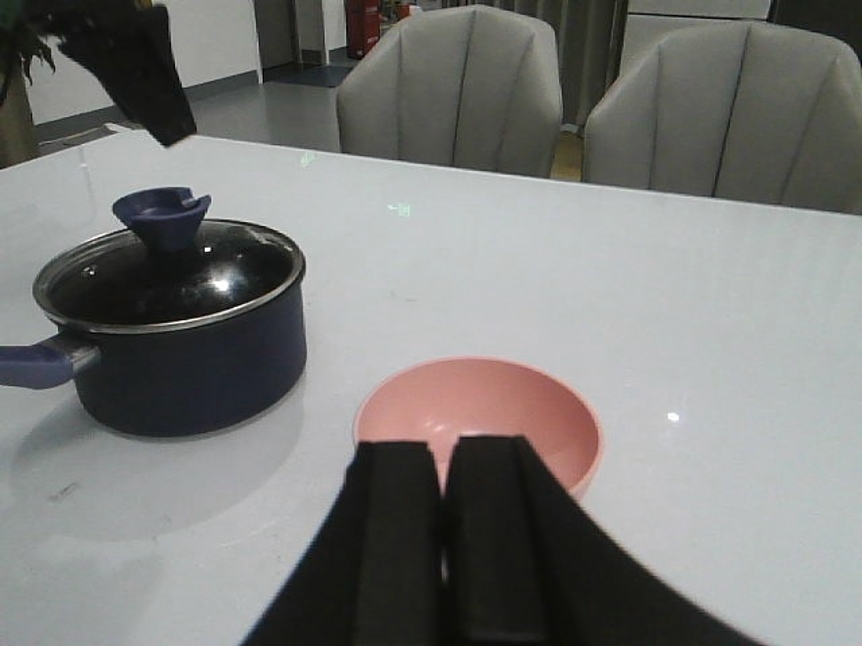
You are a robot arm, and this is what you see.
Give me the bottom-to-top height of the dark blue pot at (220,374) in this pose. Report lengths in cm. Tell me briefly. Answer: Its top is 7.8 cm up.
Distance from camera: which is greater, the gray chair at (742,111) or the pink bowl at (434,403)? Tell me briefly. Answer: Looks like the gray chair.
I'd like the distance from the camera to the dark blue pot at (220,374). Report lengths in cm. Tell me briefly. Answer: It's roughly 42.0 cm from the lens.
